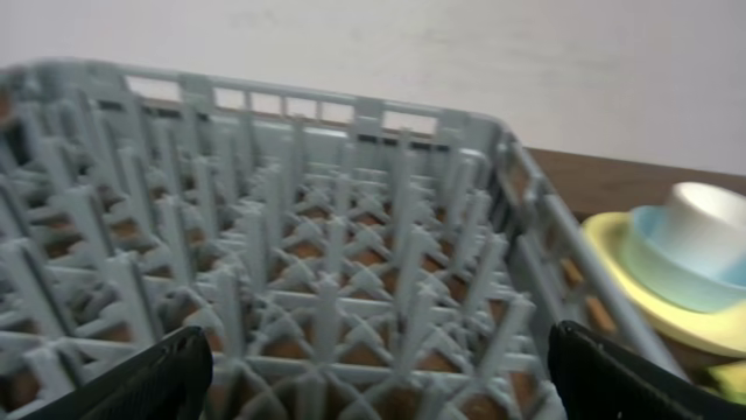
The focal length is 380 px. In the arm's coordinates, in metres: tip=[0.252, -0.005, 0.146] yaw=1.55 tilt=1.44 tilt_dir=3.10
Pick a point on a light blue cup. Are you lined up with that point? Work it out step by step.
Light blue cup: pixel (701, 293)
Spot straight below the gripper: below the image
Error right in the image ≈ 0.302 m
Error up in the image ≈ 0.168 m
Image right, in the arm's axes = (cos(yaw), sin(yaw)) = (cos(1.55), sin(1.55)) = (0.021, 1.000)
Image up, in the arm's axes = (-sin(yaw), cos(yaw)) = (-1.000, 0.021)
Move = error right × image right + error up × image up = 0.302 × (0.021, 1.000) + 0.168 × (-1.000, 0.021) = (-0.162, 0.306) m
Goal = tip + move = (0.252, -0.005) + (-0.162, 0.306) = (0.090, 0.301) m
Distance to move = √((-0.162)² + 0.306²) = 0.346 m
Lined up (within 0.02 m)? 0.346 ≥ 0.02, so no
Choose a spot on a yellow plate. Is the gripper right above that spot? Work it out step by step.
Yellow plate: pixel (711, 331)
Spot straight below the gripper: below the image
Error right in the image ≈ 0.315 m
Error up in the image ≈ 0.151 m
Image right, in the arm's axes = (cos(yaw), sin(yaw)) = (cos(1.55), sin(1.55)) = (0.021, 1.000)
Image up, in the arm's axes = (-sin(yaw), cos(yaw)) = (-1.000, 0.021)
Move = error right × image right + error up × image up = 0.315 × (0.021, 1.000) + 0.151 × (-1.000, 0.021) = (-0.144, 0.318) m
Goal = tip + move = (0.252, -0.005) + (-0.144, 0.318) = (0.108, 0.313) m
Distance to move = √((-0.144)² + 0.318²) = 0.349 m
Lined up (within 0.02 m)? 0.349 ≥ 0.02, so no
